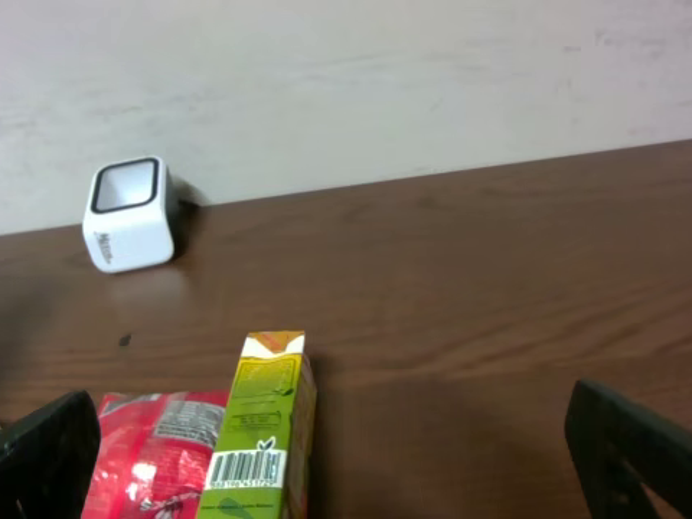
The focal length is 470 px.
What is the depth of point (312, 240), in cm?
50.8
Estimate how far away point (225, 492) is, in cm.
20.7
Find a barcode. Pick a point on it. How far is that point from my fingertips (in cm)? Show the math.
Where the fingertips would meet: at (321, 429), depth: about 9.5 cm
Barcode: at (245, 469), depth: about 21.5 cm
Ahead = object depth - fingertip depth = 21.5 - 9.5 = 12.0 cm
Right of the fingertips: about -3.5 cm
Down from the fingertips: about 6.3 cm
Total distance = sqrt(ahead^2 + right^2 + down^2) = sqrt(12.0^2 + (-3.5)^2 + 6.3^2) = 14.0 cm
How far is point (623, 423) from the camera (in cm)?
7.7
